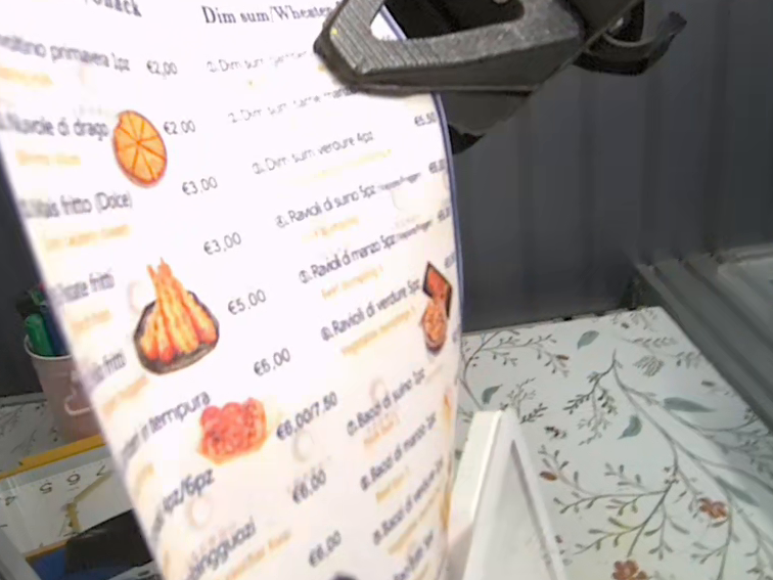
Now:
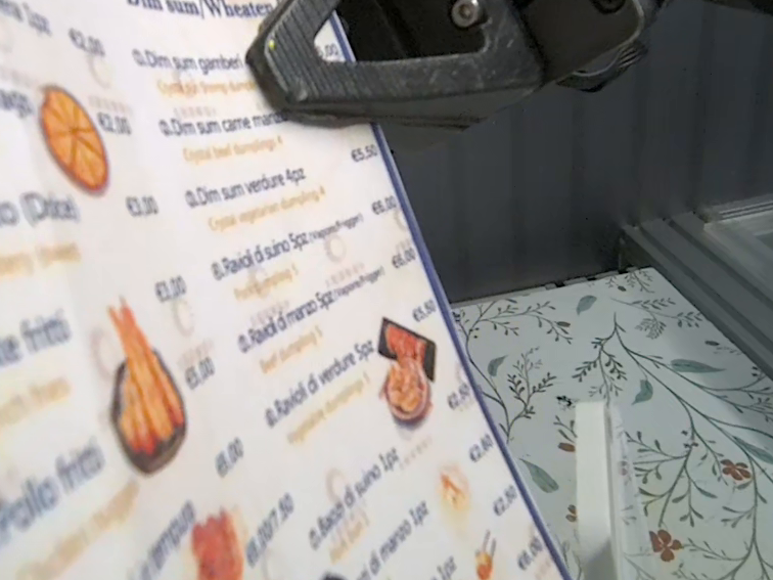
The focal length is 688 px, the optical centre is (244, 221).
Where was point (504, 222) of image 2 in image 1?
[513, 255]
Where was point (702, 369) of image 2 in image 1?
[694, 409]
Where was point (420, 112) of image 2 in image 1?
moved
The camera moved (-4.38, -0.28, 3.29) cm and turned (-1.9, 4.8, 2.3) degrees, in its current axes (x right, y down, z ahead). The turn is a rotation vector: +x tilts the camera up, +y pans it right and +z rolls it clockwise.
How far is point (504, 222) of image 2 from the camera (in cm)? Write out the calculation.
Match in image 1: (513, 255)
Lens distortion: small
Corrected for the turn = (513, 255) rotated by (1.9, -4.8, -2.3) degrees = (449, 222)
Shift in x = 449 - 504 = -55 px
Pixels from centre = 449 - 244 = 205 px
Depth = (focal length * move right - pixels from centre * move ahead) / shift = (688 * (-4.38) - 205 * 3.29) / (-55) = (-3013.44 - 674.45) / (-55) = -3687.89 / (-55) = 67.1 cm
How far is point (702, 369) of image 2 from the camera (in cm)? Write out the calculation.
Match in image 1: (694, 409)
Lens distortion: small, but non-square pixels can throw off triangulation
Estimated depth: about 51.1 cm
